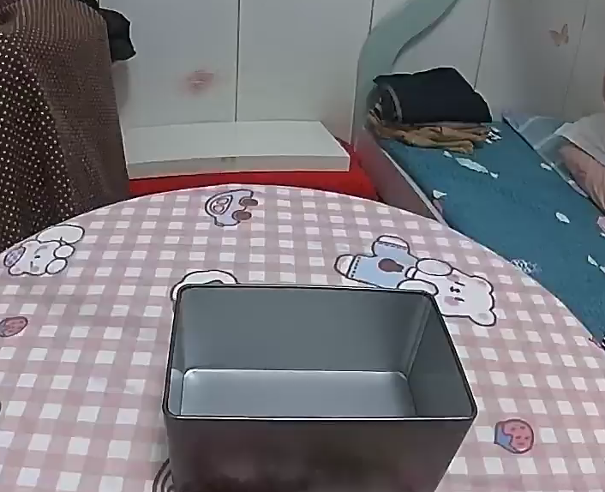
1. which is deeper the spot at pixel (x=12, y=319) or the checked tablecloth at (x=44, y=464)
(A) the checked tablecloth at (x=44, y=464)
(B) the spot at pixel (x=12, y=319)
(B) the spot at pixel (x=12, y=319)
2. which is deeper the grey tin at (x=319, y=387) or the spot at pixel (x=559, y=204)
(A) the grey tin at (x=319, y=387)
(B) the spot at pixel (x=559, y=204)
(B) the spot at pixel (x=559, y=204)
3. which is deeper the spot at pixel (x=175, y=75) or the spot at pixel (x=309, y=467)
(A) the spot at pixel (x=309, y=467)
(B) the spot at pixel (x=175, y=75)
(B) the spot at pixel (x=175, y=75)
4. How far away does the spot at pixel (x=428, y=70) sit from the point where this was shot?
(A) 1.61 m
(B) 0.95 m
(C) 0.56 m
(A) 1.61 m
